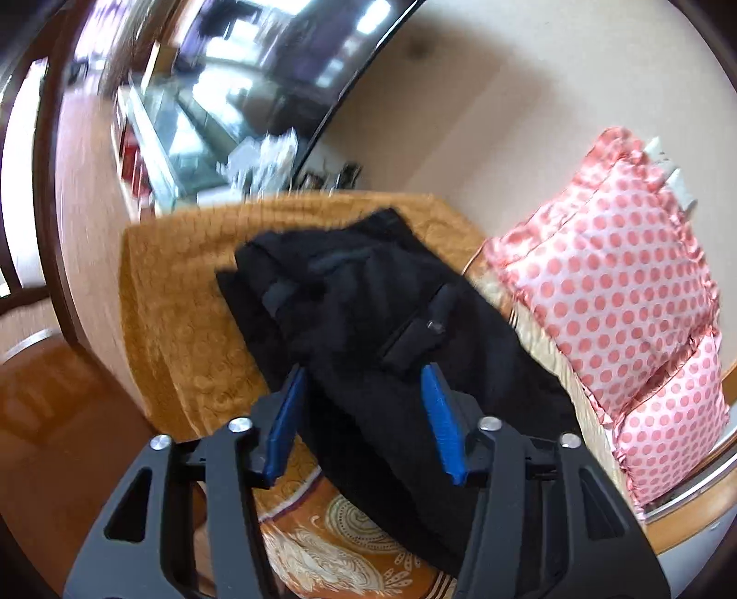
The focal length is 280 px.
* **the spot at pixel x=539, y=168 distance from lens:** 48 cm
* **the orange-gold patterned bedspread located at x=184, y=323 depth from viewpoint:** 12 cm
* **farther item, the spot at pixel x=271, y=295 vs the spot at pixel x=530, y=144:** The spot at pixel x=530, y=144
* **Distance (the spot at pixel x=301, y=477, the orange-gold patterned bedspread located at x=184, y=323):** 9 cm
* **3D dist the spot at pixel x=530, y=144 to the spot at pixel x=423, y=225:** 37 cm
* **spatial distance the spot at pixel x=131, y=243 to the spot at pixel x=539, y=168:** 67 cm
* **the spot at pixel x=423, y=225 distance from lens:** 38 cm
